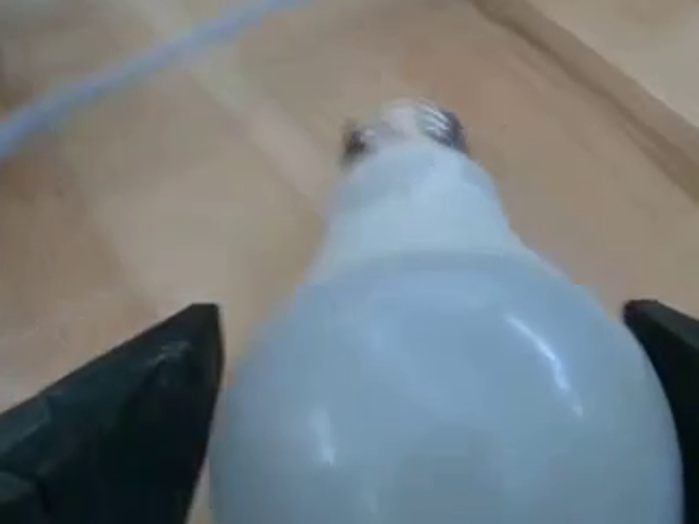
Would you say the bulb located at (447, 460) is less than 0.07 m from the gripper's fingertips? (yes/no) yes
